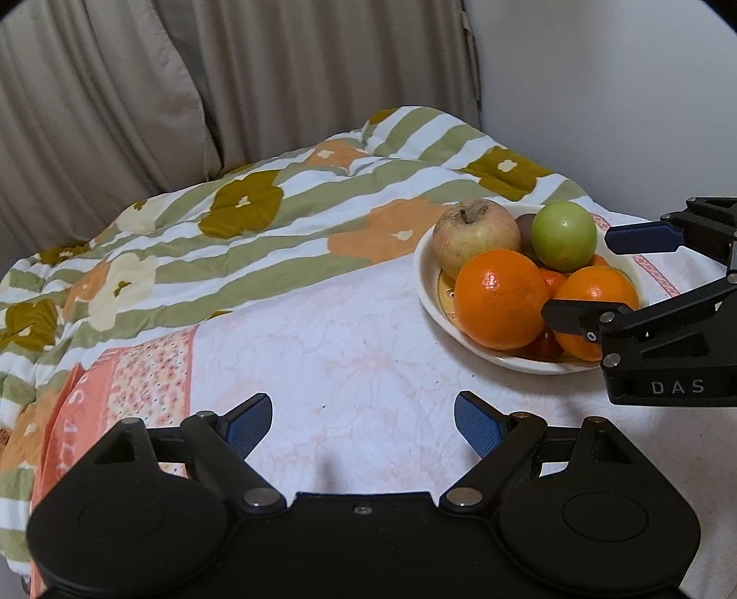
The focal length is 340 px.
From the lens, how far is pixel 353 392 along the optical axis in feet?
0.791

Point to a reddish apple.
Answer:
(475,233)

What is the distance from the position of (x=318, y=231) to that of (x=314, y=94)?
0.732 m

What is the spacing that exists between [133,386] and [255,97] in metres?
1.129

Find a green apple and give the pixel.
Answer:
[564, 236]

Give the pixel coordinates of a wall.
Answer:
[621,92]

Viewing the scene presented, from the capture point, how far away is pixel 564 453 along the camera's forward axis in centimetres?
8.7

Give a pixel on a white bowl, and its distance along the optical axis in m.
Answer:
[425, 276], 0.273 m

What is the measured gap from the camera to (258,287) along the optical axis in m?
0.636

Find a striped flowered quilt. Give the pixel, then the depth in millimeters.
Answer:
(276, 202), 796 millimeters

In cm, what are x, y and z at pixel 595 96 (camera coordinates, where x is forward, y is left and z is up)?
(62.1, -63.0, 60.5)

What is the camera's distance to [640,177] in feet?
2.005

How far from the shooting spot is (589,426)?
0.275 ft

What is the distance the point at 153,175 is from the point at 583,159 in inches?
57.34

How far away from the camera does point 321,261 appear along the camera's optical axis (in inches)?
25.09

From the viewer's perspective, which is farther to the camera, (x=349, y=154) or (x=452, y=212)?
(x=349, y=154)

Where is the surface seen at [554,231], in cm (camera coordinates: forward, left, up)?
(22.1, -14.2, 6.6)

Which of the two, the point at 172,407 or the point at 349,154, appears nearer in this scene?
the point at 172,407

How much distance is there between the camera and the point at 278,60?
93.6cm

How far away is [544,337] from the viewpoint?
0.671ft

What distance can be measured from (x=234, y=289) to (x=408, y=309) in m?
0.473

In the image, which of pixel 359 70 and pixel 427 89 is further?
pixel 427 89
